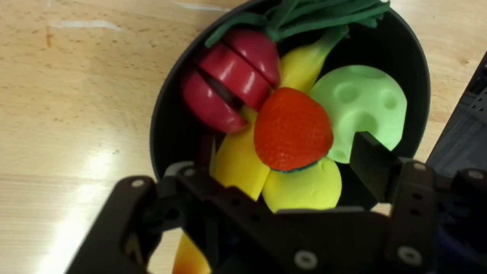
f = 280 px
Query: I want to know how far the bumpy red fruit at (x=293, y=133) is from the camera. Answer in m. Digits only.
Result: 0.150
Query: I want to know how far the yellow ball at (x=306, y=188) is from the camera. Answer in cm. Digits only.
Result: 17.7
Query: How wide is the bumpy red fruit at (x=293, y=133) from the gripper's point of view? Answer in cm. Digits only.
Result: 4.4
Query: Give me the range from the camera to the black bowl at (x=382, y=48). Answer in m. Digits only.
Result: 0.172
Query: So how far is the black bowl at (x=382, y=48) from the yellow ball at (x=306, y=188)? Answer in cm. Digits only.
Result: 9.9
